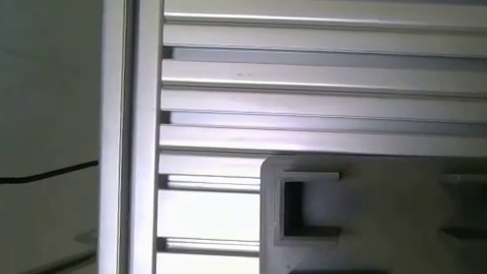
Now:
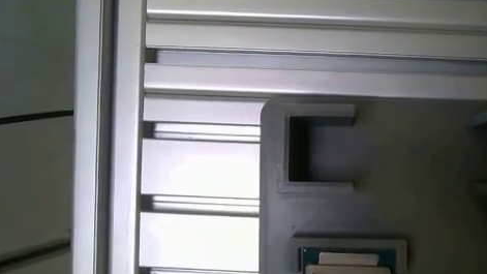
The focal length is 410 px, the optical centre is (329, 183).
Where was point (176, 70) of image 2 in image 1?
[187, 130]
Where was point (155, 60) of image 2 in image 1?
[169, 121]
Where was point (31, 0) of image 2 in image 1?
[38, 15]
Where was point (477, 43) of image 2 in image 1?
[448, 108]
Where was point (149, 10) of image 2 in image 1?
[163, 78]
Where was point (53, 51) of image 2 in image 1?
[59, 64]
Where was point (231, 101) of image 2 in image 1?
[235, 157]
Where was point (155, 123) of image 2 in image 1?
[169, 175]
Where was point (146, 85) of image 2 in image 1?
[161, 143]
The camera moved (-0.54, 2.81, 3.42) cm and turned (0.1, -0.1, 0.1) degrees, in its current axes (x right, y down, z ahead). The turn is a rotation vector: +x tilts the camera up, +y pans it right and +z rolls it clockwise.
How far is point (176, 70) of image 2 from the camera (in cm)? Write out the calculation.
Same point in image 1: (187, 130)
Lens distortion: small
Corrected for the turn = (187, 130) rotated by (-0.1, 0.1, -0.1) degrees = (188, 131)
Disparity in y = 131 - 70 = 61 px
Pixels from centre = 131 - 183 = -52 px
Depth = (focal length * move down - pixels from centre * move ahead) / disparity = (410 * 2.81 - (-52) * 3.42) / 61 = (1152.1 - (-177.84)) / 61 = 1329.94 / 61 = 21.8 cm
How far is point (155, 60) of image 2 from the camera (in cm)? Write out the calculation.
Same point in image 1: (169, 121)
Lens distortion: small
Corrected for the turn = (169, 121) rotated by (-0.1, 0.1, -0.1) degrees = (170, 122)
Disparity in y = 122 - 60 = 62 px
Pixels from centre = 122 - 183 = -61 px
Depth = (focal length * move down - pixels from centre * move ahead) / disparity = (410 * 2.81 - (-61) * 3.42) / 62 = (1152.1 - (-208.62)) / 62 = 1360.72 / 62 = 21.9 cm
